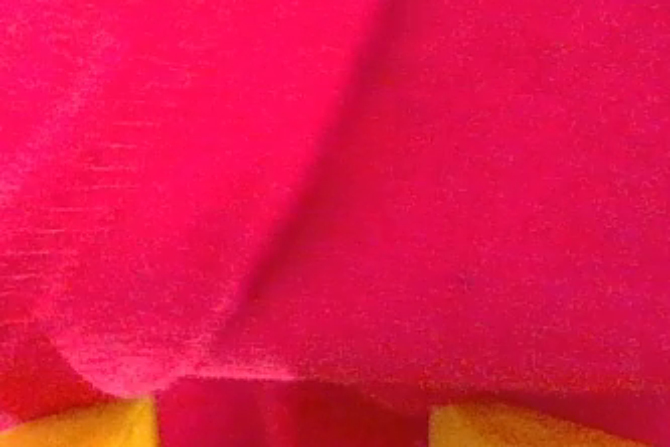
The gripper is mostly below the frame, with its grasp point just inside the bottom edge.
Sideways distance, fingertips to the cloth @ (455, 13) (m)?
Right 0.016 metres
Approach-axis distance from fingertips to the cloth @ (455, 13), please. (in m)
0.007 metres
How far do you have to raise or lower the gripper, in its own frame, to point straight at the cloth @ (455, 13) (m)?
Up 0.049 metres
